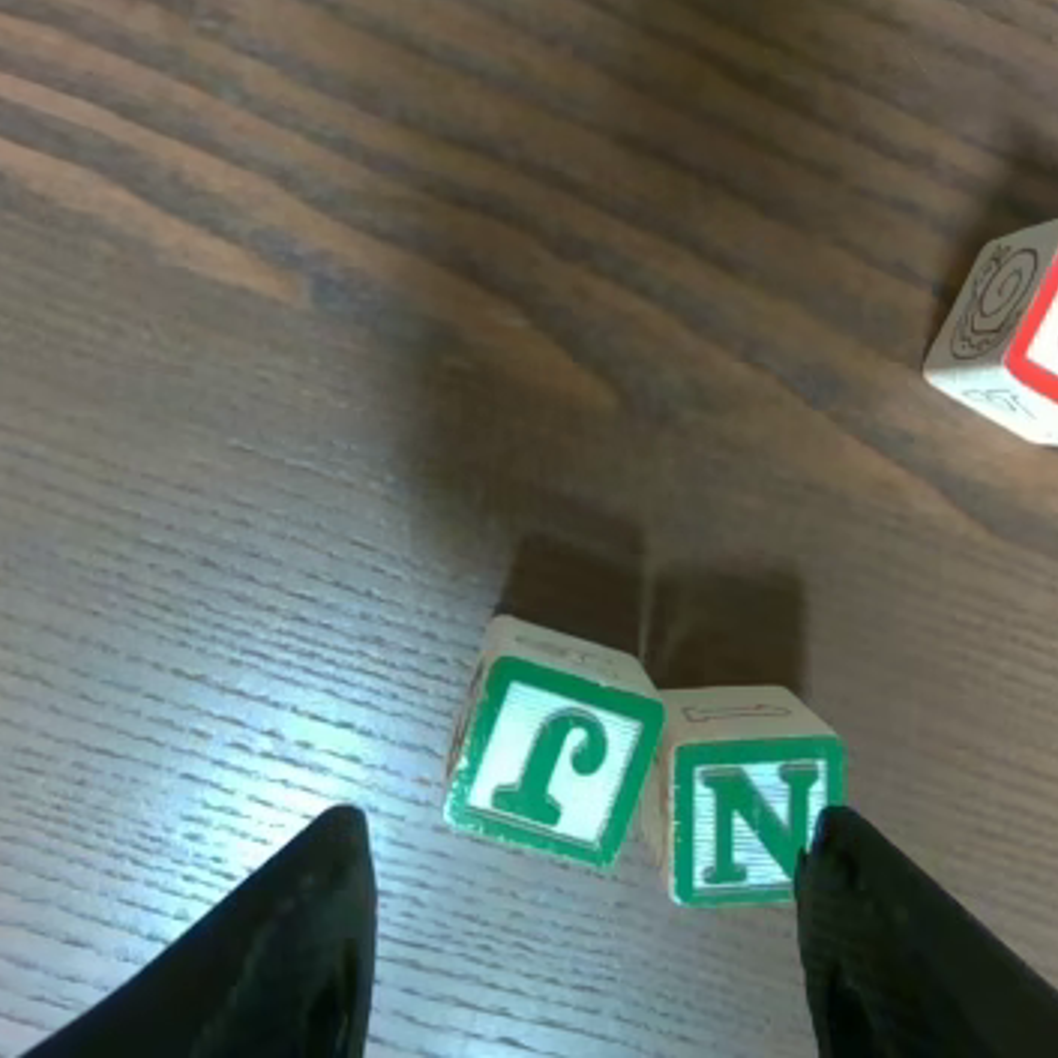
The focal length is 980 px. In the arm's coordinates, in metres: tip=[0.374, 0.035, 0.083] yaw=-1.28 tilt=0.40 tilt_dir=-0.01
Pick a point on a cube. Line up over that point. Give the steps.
Cube: at (561, 717)
Going straight down, the gripper lands at: (525, 702)
Error right in the image: about 0.005 m
Error up in the image: about -0.003 m
Image right, in the arm's axes = (cos(yaw), sin(yaw)) = (cos(-1.28), sin(-1.28)) = (0.287, -0.958)
Image up, in the arm's axes = (-sin(yaw), cos(yaw)) = (0.958, 0.287)
Move = error right * image right + error up * image up = 0.005 * (0.287, -0.958) + (-0.003) * (0.958, 0.287) = (-0.001, -0.006) m
New position = tip + move = (0.374, 0.035) + (-0.001, -0.006) = (0.373, 0.029) m
Length of the move = sqrt((-0.001)^2 + (-0.006)^2) = 0.006 m
Already lined up (within 0.02 m)? 0.006 < 0.02, so yes
